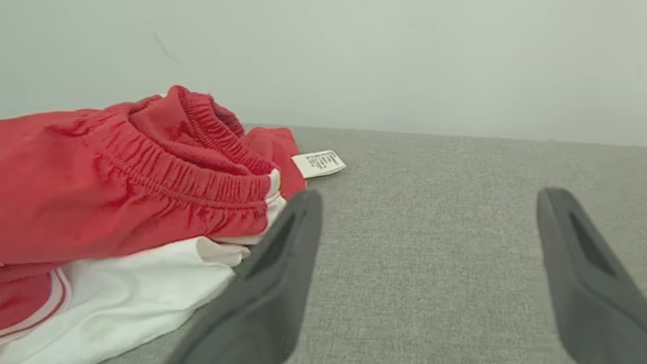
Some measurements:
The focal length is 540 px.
> Compare the depth of pixel (236, 161) and the garment @ (25, 245). Which is farther? It may not be in the frame, in which case answer absent.
Pixel (236, 161), by depth.
> From this vantage point, how far off is pixel (402, 291)? Round it.
Somewhere near 28 centimeters.
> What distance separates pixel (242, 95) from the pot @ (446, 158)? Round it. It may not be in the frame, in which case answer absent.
absent
